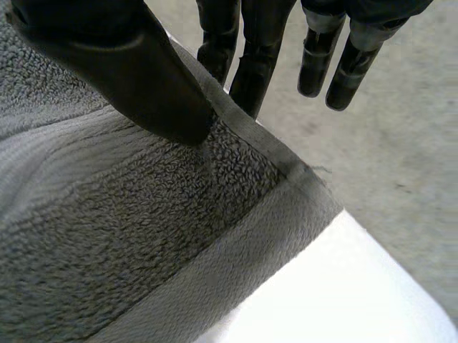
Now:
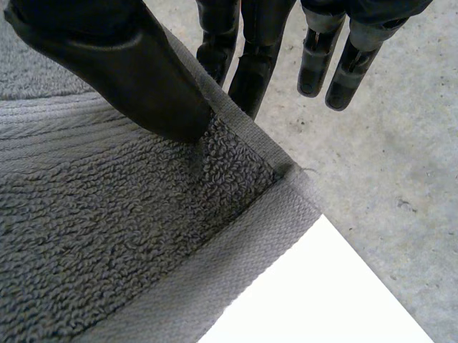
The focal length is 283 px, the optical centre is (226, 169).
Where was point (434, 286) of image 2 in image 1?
[428, 251]
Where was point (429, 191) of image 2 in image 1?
[419, 175]
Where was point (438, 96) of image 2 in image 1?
[421, 98]
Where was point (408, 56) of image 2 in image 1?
[395, 66]
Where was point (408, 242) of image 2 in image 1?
[405, 217]
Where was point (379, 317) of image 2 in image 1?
[376, 275]
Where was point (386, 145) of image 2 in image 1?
[382, 140]
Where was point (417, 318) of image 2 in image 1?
[416, 277]
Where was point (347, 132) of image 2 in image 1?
[349, 131]
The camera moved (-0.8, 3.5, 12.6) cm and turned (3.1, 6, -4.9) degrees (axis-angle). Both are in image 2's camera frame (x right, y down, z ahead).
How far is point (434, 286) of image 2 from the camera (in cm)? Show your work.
Match in image 1: (428, 251)
Lens distortion: small
Corrected for the turn = (428, 251) rotated by (-3.1, -6, 4.9) degrees = (382, 277)
Disparity in x = 382 − 434 = -52 px
Pixels from centre = 382 − 226 = 156 px
Depth = (focal length × move right − pixels from centre × move ahead) ÷ disparity = (283 × (-0.8) − 156 × 12.6) ÷ (-52) = (-226.4 − 1965.6) ÷ (-52) = -2192 ÷ (-52) = 42.2 cm
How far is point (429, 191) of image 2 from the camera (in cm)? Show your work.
Match in image 1: (419, 175)
Lens distortion: small
Corrected for the turn = (419, 175) rotated by (-3.1, -6, 4.9) degrees = (377, 204)
Disparity in x = 377 − 429 = -52 px
Pixels from centre = 377 − 226 = 151 px
Depth = (focal length × move right − pixels from centre × move ahead) ÷ disparity = (283 × (-0.8) − 151 × 12.6) ÷ (-52) = (-226.4 − 1902.6) ÷ (-52) = -2129 ÷ (-52) = 40.9 cm
